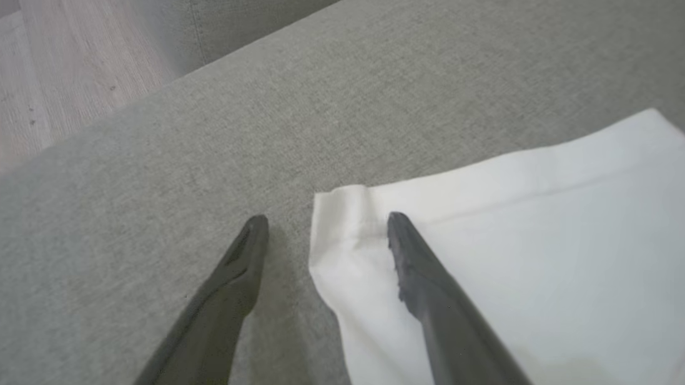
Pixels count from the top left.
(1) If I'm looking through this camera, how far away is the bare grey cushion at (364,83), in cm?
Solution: 13.2 cm
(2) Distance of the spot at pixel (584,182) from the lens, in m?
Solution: 0.110 m
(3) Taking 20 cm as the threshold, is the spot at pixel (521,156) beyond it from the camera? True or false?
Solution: false
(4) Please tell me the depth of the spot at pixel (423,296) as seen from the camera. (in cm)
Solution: 7.6 cm
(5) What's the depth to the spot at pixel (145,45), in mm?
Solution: 591 mm
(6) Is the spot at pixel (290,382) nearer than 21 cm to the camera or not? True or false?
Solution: true
